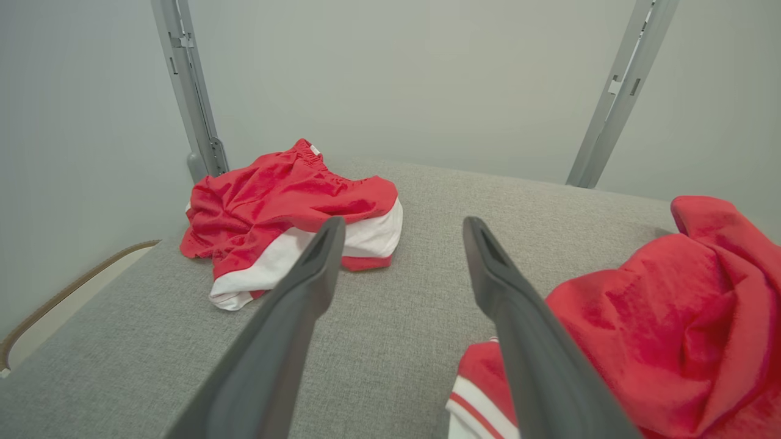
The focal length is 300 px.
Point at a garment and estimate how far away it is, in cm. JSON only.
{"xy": [256, 227], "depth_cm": 23.8}
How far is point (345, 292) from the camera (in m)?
0.243
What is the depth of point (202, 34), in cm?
69.7
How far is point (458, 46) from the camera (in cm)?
62.3
